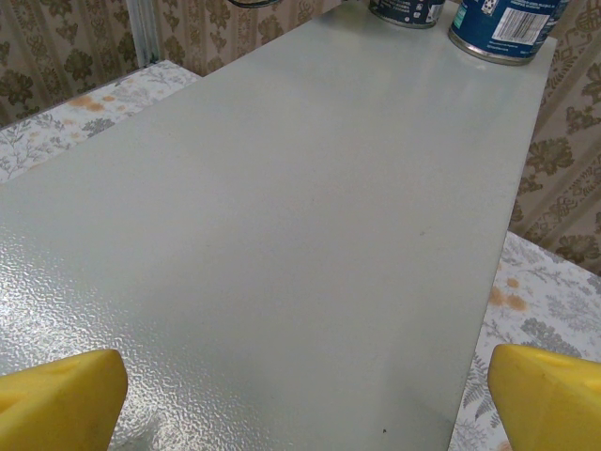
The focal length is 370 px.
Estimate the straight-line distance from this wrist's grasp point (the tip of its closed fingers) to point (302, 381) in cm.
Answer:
3.8

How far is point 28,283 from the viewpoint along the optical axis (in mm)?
134

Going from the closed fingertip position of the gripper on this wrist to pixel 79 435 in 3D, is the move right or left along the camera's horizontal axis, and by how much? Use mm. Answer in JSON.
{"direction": "left", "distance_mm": 48}

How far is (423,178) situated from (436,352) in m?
0.10

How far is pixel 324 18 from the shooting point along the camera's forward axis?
0.34 metres

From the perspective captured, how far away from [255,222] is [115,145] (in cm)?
8.8

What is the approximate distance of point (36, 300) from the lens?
0.13 m

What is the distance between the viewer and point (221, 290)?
145mm

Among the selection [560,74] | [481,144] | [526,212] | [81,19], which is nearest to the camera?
[481,144]

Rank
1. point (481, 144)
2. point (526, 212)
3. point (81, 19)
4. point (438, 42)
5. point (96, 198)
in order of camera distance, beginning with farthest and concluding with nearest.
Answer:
1. point (81, 19)
2. point (526, 212)
3. point (438, 42)
4. point (481, 144)
5. point (96, 198)

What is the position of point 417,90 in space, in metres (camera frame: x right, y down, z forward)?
(0.087, -0.102, 0.277)

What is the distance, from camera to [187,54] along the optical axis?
900 mm

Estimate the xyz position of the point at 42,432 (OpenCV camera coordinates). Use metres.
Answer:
(-0.047, 0.038, 0.066)

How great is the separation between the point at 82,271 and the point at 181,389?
62 mm

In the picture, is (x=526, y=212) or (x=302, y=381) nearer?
(x=302, y=381)

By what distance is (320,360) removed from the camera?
13.2cm

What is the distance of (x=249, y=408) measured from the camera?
11.8cm

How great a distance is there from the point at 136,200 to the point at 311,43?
0.688 feet

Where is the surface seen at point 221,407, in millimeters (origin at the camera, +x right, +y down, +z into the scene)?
(-26, 58, 117)

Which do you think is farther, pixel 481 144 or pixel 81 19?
pixel 81 19

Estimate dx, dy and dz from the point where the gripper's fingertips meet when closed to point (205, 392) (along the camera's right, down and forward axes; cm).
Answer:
(-3.3, 1.9, 2.6)

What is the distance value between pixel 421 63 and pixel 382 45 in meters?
0.04

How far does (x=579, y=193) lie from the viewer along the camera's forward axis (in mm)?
612

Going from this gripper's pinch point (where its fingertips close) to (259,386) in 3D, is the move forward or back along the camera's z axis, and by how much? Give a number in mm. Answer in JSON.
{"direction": "forward", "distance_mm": 30}

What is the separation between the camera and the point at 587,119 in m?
0.55

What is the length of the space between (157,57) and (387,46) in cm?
82.8

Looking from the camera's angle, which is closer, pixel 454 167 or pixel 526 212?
pixel 454 167
